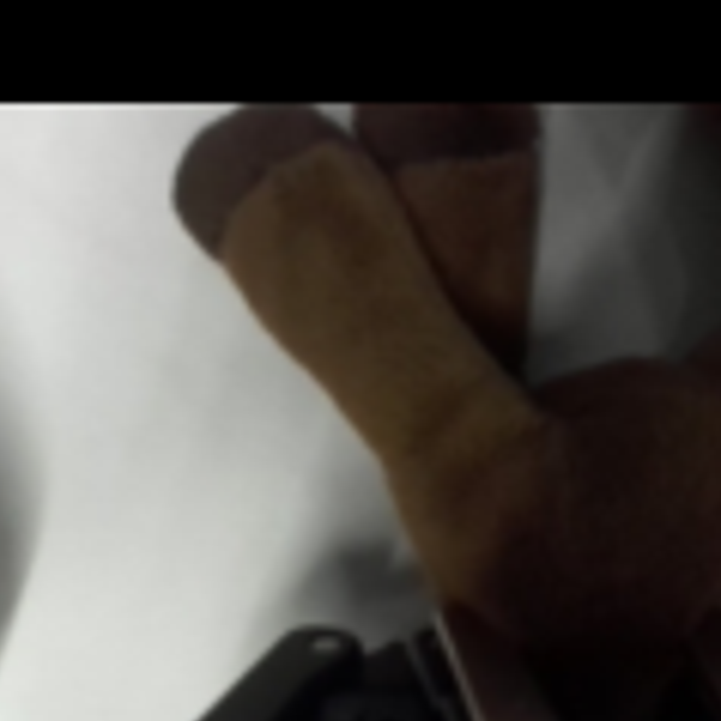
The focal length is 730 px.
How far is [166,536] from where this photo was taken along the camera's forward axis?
0.155m

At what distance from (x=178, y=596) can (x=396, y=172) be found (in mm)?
98

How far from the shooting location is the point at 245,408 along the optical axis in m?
0.152

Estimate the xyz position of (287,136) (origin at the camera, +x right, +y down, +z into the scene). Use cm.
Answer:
(-1.1, -3.5, 12.5)

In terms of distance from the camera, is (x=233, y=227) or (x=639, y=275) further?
(x=639, y=275)

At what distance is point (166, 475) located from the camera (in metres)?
0.154

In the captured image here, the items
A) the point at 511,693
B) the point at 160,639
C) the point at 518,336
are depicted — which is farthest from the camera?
the point at 160,639

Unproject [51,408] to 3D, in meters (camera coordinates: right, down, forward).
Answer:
(-0.063, 0.010, 0.153)

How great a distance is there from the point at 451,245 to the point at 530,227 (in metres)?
0.015

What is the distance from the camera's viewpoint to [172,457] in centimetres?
15.3

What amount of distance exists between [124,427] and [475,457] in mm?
79

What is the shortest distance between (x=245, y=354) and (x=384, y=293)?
0.044m

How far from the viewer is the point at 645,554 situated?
0.342ft

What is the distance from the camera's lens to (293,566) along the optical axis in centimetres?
15.5

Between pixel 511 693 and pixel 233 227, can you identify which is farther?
pixel 233 227

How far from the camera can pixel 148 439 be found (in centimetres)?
15.3

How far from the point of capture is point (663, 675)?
0.101 metres

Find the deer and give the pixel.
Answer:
(621, 384)
